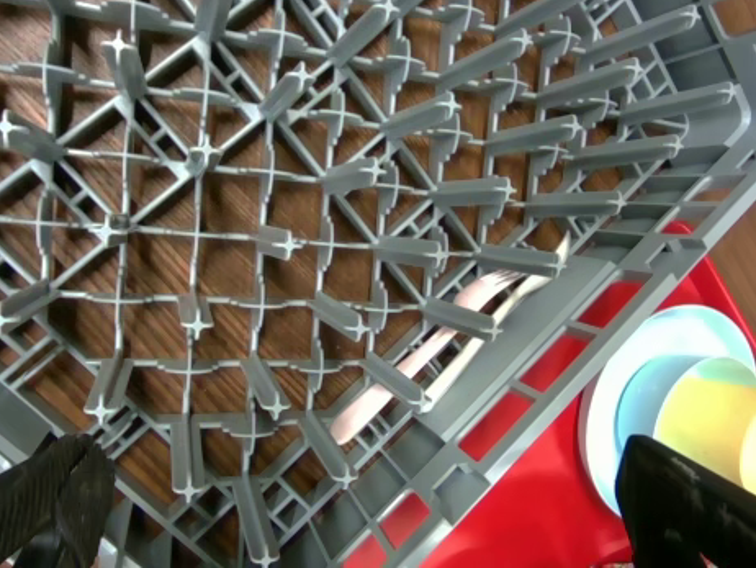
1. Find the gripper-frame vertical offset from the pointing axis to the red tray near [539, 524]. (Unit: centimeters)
down by 28.6 cm
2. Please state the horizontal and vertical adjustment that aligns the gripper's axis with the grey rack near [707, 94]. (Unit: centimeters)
right by 23.0 cm, up by 2.6 cm
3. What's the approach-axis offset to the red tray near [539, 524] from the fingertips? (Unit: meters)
0.216 m
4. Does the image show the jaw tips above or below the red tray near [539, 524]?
above
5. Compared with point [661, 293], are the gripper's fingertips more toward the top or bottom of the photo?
bottom
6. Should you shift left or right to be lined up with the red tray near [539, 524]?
right
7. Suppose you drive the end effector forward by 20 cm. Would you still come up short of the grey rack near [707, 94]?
yes
